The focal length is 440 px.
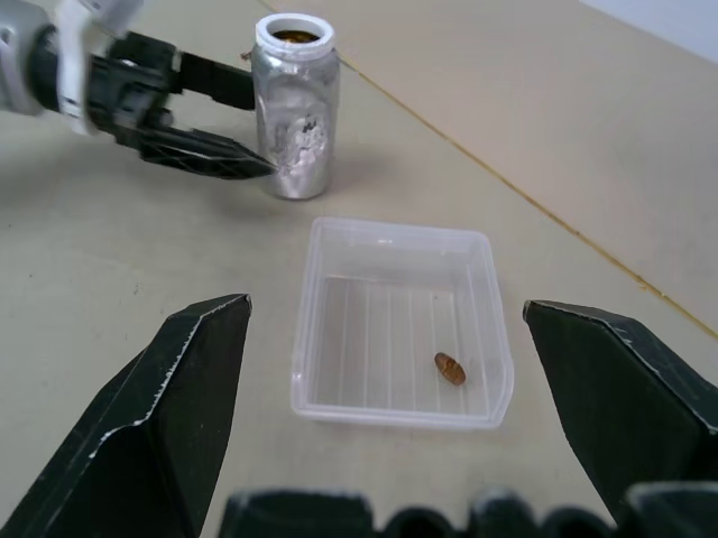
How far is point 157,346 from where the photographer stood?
6.9 cm

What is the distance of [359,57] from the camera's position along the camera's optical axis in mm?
445

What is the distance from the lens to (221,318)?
8.3cm

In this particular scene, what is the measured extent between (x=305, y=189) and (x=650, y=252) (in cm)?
25.4

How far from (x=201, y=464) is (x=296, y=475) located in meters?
0.144

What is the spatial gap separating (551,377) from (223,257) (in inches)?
8.74

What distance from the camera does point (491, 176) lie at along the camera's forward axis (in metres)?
0.354

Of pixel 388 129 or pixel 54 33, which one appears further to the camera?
pixel 388 129

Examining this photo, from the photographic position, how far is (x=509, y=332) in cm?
26.7

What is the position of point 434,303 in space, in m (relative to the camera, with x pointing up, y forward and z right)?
(-0.021, 0.275, 0.051)

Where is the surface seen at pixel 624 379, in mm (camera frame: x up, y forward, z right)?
(-18, 70, 43)

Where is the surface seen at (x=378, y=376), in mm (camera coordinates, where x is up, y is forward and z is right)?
(-58, 240, 14)

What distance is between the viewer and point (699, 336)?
27.7 centimetres

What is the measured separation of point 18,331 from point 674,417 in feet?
0.912

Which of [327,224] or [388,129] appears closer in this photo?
[327,224]

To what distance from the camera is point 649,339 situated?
7.2 cm

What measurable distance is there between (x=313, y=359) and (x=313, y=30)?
0.656ft

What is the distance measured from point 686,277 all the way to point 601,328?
301mm

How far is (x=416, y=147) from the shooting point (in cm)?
36.8

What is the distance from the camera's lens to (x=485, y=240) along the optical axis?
0.886 feet
